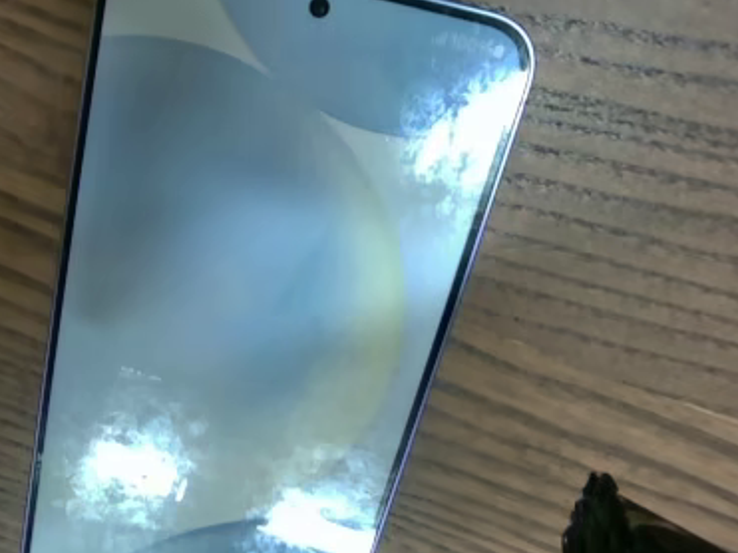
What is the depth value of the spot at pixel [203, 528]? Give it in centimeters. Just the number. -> 13.3
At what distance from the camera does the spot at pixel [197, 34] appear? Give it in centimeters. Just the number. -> 10.6
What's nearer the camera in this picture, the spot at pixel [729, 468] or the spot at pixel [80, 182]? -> spot at pixel [80, 182]
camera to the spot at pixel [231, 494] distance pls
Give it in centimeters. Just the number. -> 13.1
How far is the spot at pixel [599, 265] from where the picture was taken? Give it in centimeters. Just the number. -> 13.4
